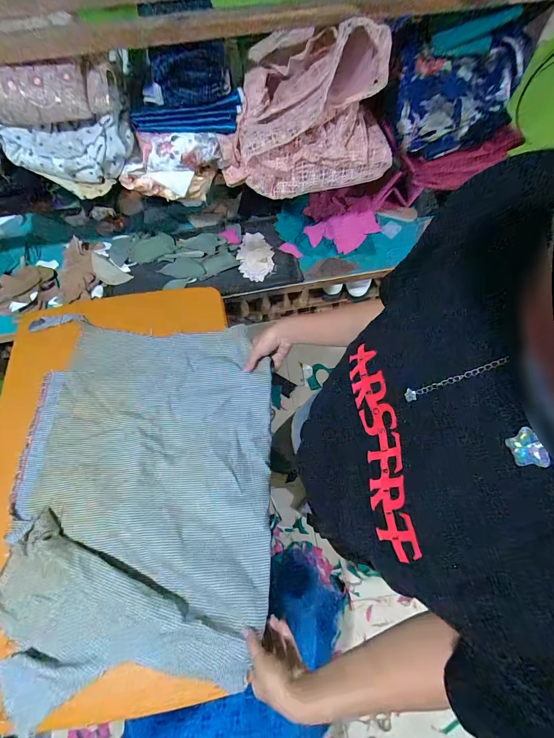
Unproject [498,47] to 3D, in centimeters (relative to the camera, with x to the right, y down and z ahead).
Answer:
(37.2, -53.9, 53.7)

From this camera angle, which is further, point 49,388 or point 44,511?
point 49,388

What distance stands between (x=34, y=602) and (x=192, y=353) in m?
0.478

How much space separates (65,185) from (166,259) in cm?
30.0

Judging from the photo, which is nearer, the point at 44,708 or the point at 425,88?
the point at 44,708

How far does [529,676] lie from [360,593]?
3.645 feet

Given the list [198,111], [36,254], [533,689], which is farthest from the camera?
[36,254]

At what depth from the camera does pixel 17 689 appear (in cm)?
47.0

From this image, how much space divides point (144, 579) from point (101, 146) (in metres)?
0.721

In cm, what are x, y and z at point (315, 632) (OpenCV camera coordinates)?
(12.6, 86.1, 104.5)

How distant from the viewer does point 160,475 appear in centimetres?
59.5

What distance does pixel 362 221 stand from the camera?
0.914 m

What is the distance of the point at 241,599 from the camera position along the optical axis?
1.591ft

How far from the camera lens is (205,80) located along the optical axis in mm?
537

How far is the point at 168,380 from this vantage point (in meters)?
0.644

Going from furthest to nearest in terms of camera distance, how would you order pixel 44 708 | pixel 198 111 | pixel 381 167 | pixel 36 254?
pixel 36 254, pixel 381 167, pixel 198 111, pixel 44 708

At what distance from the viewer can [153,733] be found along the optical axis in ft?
1.879

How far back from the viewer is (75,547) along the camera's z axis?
52.6 cm

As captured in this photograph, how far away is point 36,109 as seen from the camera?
48.5 centimetres

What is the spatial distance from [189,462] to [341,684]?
15.12 inches

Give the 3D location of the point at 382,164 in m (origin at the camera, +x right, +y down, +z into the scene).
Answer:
(0.207, -0.403, 0.630)

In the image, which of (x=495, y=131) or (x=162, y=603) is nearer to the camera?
(x=162, y=603)

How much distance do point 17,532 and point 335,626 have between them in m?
1.005
